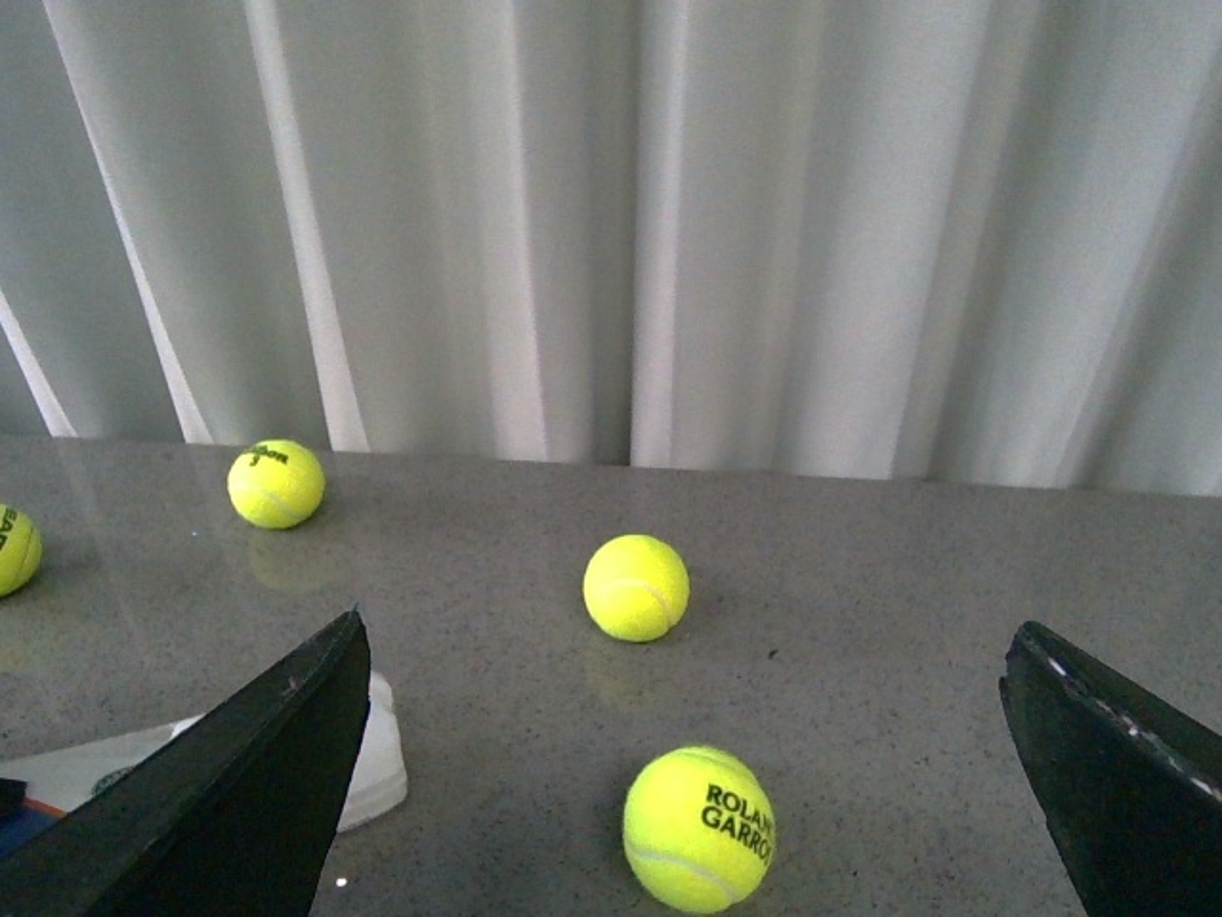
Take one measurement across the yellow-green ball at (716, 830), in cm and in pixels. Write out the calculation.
Physical span ≈ 6.6 cm
Edge pixels: (623, 830), (776, 830)
Apparent span = 776 − 623 = 153 px
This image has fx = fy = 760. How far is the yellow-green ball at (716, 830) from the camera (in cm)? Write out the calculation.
Depth = focal length × physical span / apparent span = 760 × 6.6 / 153 = 32.8 cm
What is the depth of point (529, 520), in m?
0.618
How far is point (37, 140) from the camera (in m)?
0.588
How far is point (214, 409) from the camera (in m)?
0.694
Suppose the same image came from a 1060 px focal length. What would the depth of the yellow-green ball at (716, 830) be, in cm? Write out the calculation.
Depth = focal length × physical span / apparent span = 1060 × 6.6 / 153 = 45.7 cm
